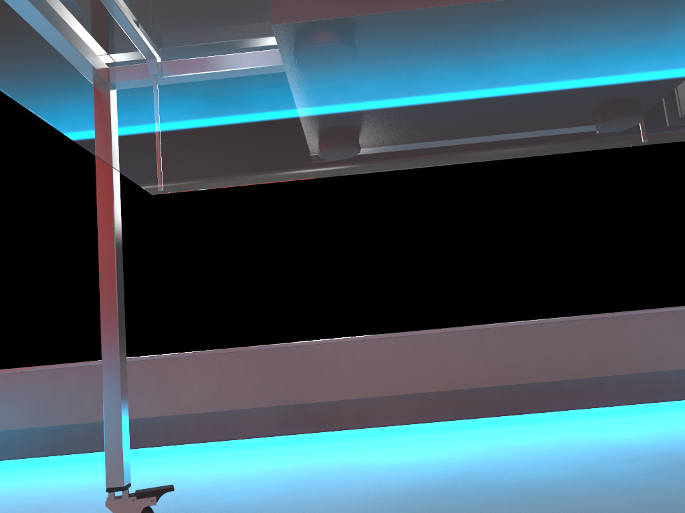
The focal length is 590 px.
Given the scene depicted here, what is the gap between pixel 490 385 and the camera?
147 cm

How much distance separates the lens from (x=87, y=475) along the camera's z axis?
4.35ft

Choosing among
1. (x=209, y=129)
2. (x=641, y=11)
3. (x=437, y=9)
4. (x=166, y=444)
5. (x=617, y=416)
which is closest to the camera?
(x=437, y=9)

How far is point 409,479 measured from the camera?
1006 millimetres

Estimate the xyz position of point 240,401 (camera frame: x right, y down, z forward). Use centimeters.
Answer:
(-26, 36, 149)

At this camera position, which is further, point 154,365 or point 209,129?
point 154,365

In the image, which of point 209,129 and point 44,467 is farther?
point 44,467

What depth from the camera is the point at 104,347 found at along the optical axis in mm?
817

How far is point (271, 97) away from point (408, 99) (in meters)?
0.14

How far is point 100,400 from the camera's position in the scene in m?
1.50

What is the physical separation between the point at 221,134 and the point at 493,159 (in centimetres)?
40

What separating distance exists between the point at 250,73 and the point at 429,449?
3.19 ft

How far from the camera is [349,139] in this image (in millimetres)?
706

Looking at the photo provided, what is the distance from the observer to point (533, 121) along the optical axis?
70 cm

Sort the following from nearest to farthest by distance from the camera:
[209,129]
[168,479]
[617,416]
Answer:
[209,129] < [168,479] < [617,416]

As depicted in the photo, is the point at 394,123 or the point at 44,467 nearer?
the point at 394,123

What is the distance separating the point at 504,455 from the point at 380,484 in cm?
28

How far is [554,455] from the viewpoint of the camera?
108cm

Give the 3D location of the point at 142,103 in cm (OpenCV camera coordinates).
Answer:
(-19, -14, 55)

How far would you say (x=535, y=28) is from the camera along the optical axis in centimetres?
48

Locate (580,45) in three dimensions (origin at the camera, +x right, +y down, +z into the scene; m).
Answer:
(0.21, -0.19, 0.52)

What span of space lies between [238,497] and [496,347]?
76 centimetres

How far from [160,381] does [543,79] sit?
4.04ft
